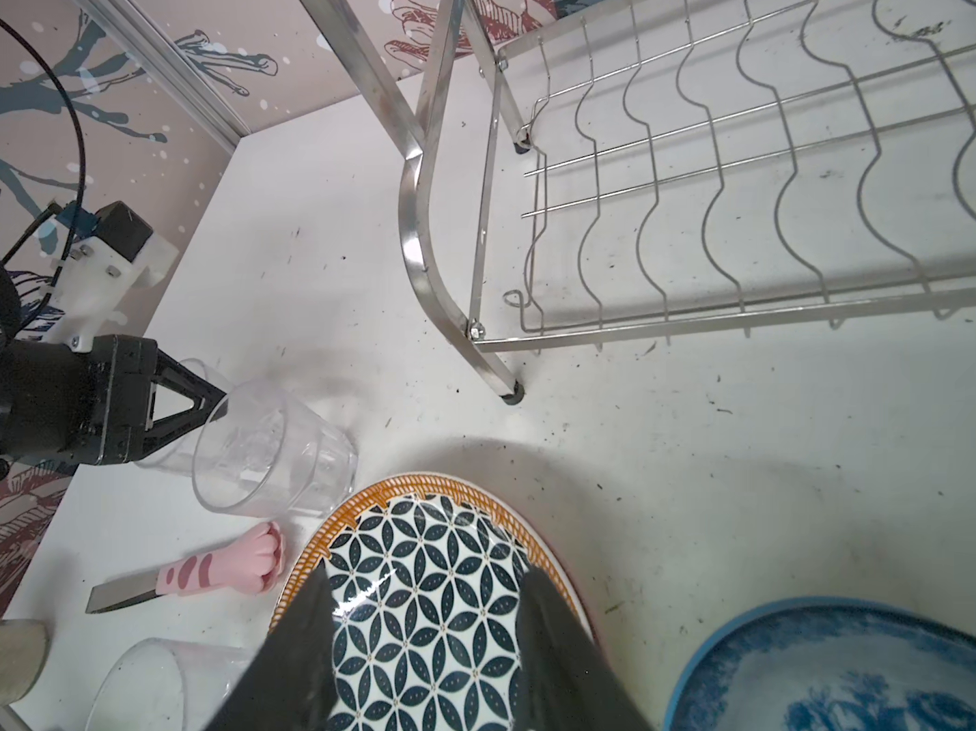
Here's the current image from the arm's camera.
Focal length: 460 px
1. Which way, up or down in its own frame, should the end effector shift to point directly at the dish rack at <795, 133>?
Up.
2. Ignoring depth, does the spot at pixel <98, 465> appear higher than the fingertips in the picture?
Yes.
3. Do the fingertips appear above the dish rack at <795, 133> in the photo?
No.
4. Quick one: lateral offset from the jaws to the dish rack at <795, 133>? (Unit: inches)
Right 9.7in.
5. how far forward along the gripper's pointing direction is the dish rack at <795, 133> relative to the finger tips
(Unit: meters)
0.260m.
